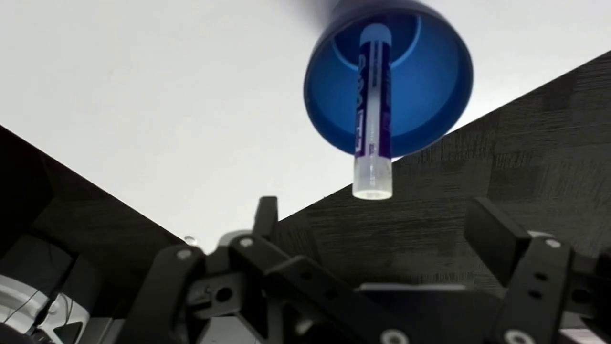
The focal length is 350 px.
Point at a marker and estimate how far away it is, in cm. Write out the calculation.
Position in the image: (373, 109)
Edge pixels: (356, 112), (390, 112)
Apparent span = 390 - 356 = 34 px
Real span ≈ 1.7 cm
Depth = focal length × real span / apparent span = 350 × 1.7 / 34 = 17.5 cm
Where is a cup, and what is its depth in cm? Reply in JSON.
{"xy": [426, 100], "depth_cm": 18.6}
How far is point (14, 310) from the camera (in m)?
1.328
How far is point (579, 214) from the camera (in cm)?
121.2
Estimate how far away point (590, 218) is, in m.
1.224
